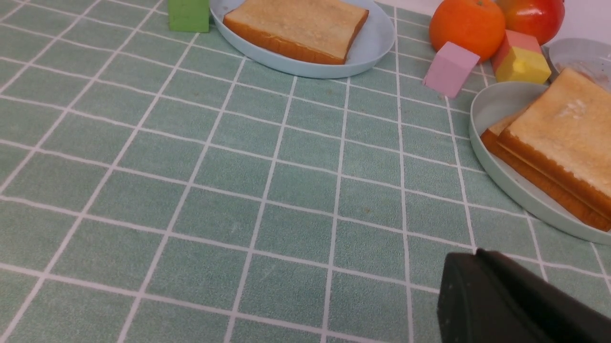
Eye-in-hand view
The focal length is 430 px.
### what is distance of point (459, 279) to the camera
(Unit: centimeters) Number only.
10.0

### Let me know the depth of point (571, 209). (Unit: centimeters) Number only.
32.6

### At what distance from the camera does point (291, 293) appear? (Unit: centimeters) Number only.
24.2

